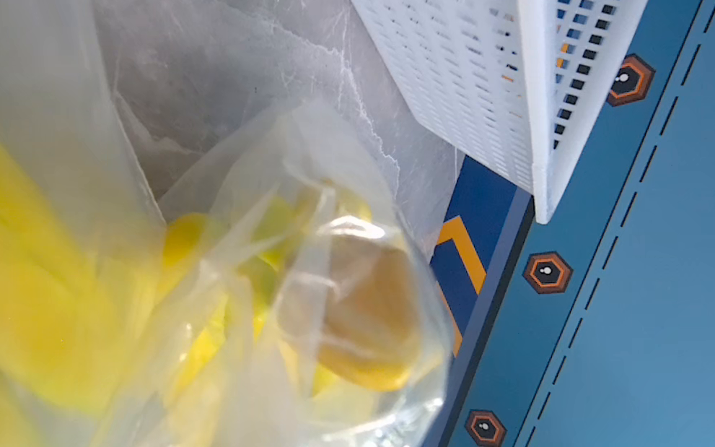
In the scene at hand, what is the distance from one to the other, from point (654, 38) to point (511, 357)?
340 millimetres

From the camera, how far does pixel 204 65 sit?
0.576 feet

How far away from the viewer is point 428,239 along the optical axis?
1.779 ft

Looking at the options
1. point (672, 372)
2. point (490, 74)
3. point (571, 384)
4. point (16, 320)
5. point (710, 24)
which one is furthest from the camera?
point (571, 384)

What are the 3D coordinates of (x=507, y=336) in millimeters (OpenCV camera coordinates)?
(166, 125, 627)

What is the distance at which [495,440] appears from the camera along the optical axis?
646 mm

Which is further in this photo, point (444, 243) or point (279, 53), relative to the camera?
point (444, 243)

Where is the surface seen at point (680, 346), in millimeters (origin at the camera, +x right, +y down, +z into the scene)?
(303, 112, 560)

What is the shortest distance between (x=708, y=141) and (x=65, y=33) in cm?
57.1

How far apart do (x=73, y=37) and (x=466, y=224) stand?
0.549 meters

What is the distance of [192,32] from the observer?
16.6 cm

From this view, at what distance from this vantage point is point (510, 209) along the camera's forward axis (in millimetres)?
610

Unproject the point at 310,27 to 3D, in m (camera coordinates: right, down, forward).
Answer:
(-0.024, -0.087, 0.229)

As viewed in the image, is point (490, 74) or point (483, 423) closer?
point (490, 74)

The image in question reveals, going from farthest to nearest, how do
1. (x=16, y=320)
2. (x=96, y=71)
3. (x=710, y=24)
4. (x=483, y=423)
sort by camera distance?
(x=483, y=423), (x=710, y=24), (x=96, y=71), (x=16, y=320)

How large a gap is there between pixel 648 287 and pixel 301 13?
1.596 ft

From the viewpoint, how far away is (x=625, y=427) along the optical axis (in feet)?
1.921

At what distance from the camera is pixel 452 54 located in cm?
21.6

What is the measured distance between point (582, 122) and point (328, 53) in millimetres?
203

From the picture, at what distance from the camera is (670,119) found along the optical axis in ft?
1.787

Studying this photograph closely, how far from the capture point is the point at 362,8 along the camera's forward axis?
236 millimetres

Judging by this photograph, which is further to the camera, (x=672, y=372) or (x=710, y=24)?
(x=672, y=372)

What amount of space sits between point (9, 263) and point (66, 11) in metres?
0.069
